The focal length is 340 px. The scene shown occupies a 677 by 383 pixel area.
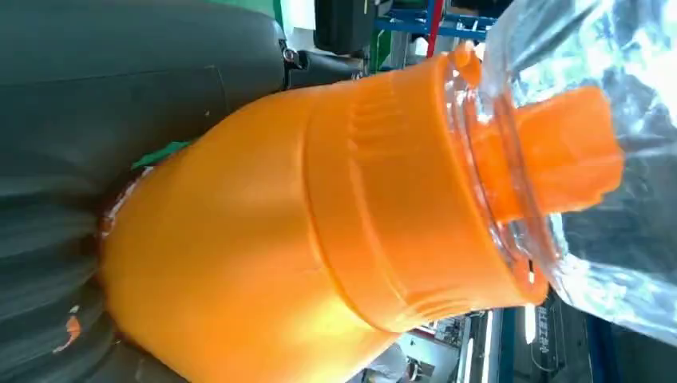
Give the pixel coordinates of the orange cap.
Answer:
(560,151)

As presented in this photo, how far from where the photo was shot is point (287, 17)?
0.668m
